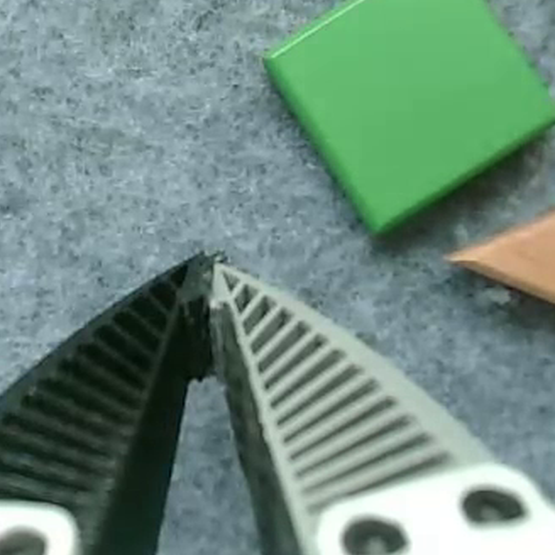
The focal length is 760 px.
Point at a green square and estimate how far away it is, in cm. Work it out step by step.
Position in the image: (410, 88)
Edge pixels: (318, 148), (501, 29)
Span in pixels = sqrt((501 - 318)^2 + (148 - 29)^2) = 218 px
True span: about 3.5 cm
Depth = focal length * true span / span in pixels = 760 * 3.5 / 218 = 12.2 cm
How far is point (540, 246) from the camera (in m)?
0.12
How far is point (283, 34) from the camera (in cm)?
13.4
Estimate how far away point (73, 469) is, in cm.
8.3
